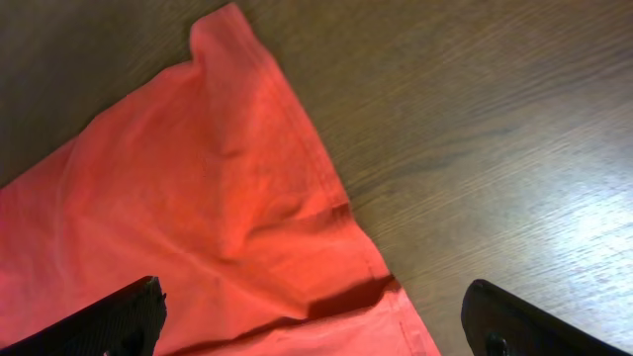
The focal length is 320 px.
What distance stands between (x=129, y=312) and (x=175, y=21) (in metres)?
0.257

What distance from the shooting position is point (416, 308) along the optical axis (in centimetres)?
27.3

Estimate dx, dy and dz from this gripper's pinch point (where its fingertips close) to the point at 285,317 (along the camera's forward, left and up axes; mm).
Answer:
(206, 26, -98)

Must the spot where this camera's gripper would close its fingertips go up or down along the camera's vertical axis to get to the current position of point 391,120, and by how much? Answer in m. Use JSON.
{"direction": "up", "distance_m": 0.078}

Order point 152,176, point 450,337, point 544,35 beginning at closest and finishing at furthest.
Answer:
point 544,35
point 450,337
point 152,176

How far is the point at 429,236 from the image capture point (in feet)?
0.847

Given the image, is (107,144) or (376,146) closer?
(376,146)

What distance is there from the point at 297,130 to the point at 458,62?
0.424 feet

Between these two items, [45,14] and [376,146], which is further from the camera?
[45,14]

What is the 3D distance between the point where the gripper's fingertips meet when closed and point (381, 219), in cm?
17.7

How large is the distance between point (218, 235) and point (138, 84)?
0.153 m

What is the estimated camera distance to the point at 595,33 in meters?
0.208

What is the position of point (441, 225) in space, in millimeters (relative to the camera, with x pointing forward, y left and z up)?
(254, -102, -39)

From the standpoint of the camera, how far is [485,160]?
238 mm

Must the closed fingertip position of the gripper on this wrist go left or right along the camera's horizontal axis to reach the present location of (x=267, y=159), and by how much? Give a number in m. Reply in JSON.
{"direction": "left", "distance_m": 0.039}

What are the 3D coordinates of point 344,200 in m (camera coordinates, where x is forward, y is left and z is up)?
(0.266, -0.026, -0.019)

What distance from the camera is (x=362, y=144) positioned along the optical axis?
0.833 ft

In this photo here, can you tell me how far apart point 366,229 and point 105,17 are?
28.9 centimetres

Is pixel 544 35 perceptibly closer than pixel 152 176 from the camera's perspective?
Yes

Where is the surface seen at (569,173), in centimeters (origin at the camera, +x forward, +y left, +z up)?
(22.8, -18.3, 0.2)

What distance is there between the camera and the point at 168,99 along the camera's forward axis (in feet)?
0.917

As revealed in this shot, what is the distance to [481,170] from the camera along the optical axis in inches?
9.44

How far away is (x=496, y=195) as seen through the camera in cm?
24.1

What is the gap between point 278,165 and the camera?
0.271 m

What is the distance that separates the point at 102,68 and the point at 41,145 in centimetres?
11.1

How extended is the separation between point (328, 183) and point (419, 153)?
0.075 meters

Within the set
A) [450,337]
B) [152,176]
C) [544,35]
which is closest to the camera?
[544,35]
